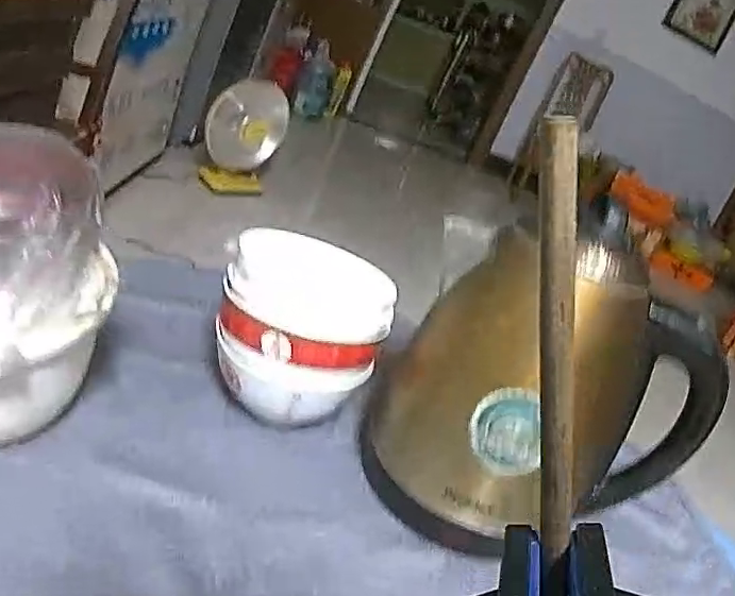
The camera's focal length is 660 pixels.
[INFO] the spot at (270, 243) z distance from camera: 1.3ft
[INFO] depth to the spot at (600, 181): 13.7ft
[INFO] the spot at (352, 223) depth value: 8.7ft
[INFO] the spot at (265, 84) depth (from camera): 7.7ft
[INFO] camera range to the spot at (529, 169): 14.2ft
